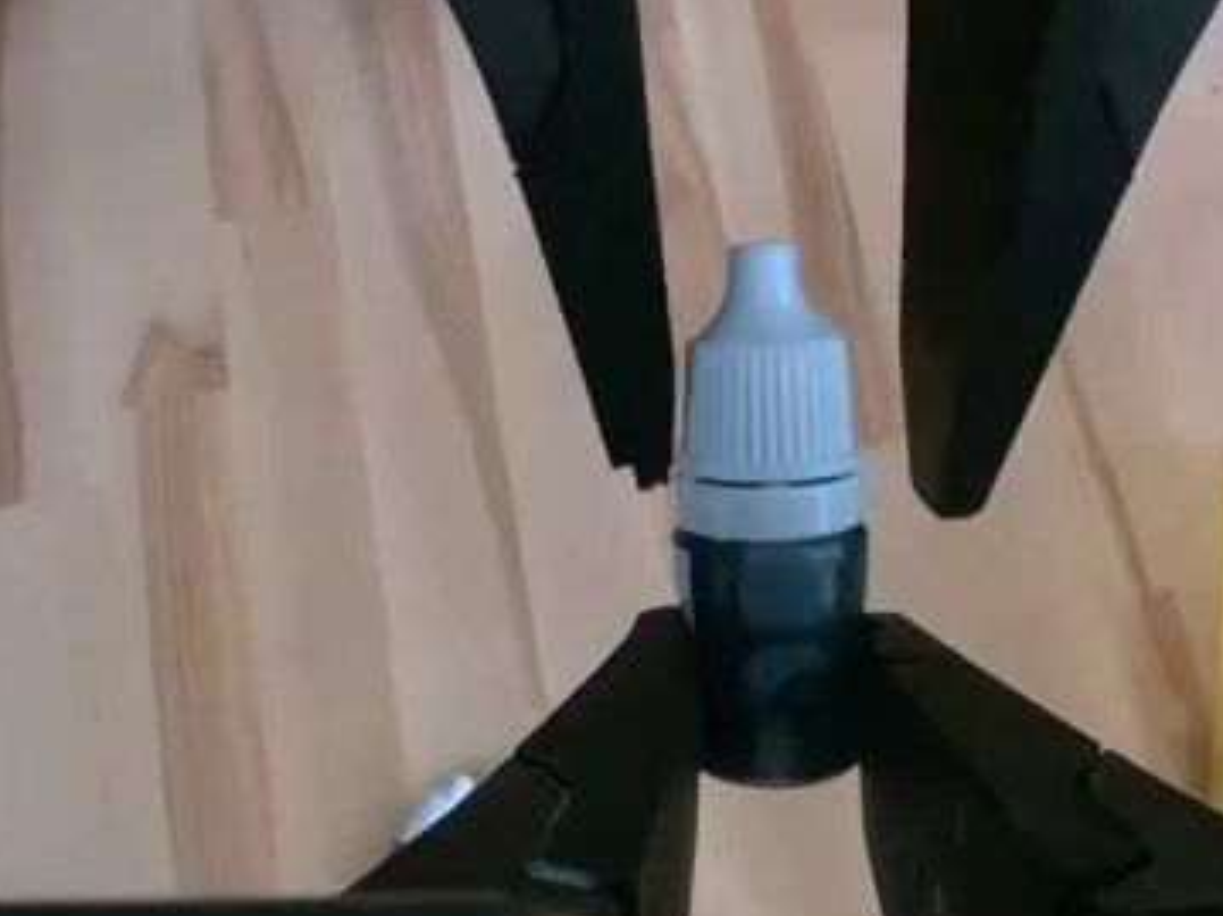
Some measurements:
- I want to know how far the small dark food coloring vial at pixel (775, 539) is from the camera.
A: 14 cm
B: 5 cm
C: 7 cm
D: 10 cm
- D
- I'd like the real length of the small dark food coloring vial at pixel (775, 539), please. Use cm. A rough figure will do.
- 5 cm
